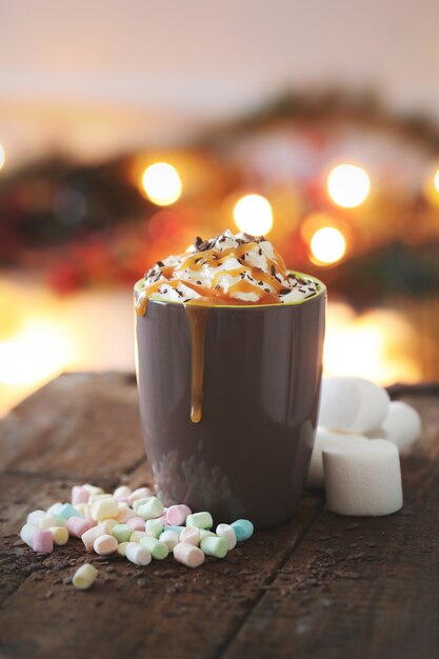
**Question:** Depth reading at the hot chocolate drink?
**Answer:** ~0.597m

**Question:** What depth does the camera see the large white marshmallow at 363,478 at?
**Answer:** ~0.629m

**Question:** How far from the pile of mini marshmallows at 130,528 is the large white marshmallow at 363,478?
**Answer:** ~0.109m

